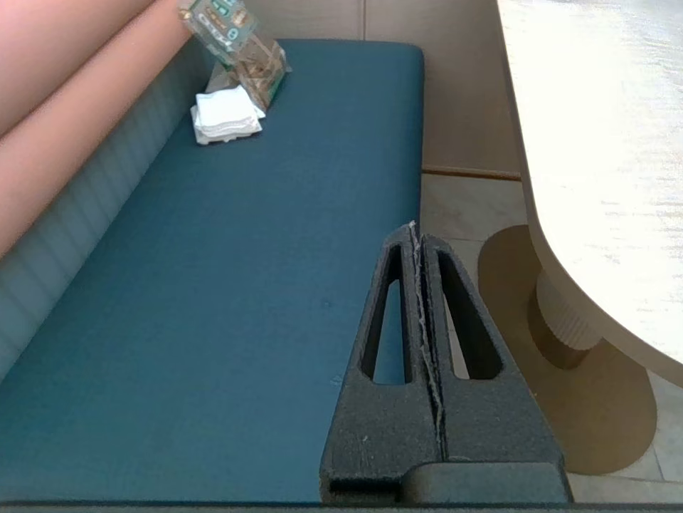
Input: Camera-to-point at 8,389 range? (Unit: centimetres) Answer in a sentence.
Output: The camera sees the point at 8,389 at a depth of 61.6 cm.
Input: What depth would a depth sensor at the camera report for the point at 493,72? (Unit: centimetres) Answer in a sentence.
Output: From the lens, the point at 493,72 is about 139.1 cm away.
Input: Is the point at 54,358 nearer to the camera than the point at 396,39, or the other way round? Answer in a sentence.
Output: In this photo, of the point at 396,39 and the point at 54,358, the one closer to the camera is the point at 54,358.
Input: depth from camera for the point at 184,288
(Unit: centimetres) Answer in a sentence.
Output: The depth of the point at 184,288 is 72.0 cm.
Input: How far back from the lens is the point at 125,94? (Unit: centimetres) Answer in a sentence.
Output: Relative to the camera, the point at 125,94 sits at a depth of 76.4 cm.
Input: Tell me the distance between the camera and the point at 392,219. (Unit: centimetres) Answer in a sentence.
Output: The z-distance from the camera to the point at 392,219 is 80.8 cm.
